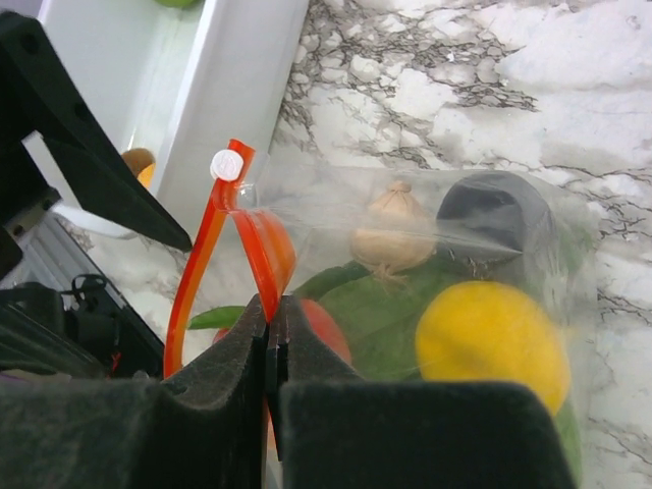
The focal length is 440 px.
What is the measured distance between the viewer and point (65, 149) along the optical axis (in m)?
0.196

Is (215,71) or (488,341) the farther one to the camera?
(215,71)

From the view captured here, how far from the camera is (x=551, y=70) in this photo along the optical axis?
350 mm

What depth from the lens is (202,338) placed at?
1.469 feet

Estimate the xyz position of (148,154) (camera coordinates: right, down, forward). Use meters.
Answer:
(-0.233, -0.118, 0.561)

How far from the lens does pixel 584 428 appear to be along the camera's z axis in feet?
0.966

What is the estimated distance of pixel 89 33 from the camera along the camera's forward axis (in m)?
0.540

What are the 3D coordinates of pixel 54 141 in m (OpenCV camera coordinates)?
(-0.126, -0.048, 0.196)

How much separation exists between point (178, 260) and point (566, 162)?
0.400 meters

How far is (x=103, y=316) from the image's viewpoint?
0.523 m

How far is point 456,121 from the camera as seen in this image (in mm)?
378

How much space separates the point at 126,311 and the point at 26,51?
0.419 meters

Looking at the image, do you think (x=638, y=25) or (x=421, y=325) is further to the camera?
(x=638, y=25)

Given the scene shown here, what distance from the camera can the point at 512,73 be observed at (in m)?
0.364

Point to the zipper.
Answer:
(197, 267)

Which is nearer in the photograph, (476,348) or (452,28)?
(476,348)

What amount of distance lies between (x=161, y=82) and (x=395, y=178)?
38.8cm

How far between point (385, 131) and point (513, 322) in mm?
233
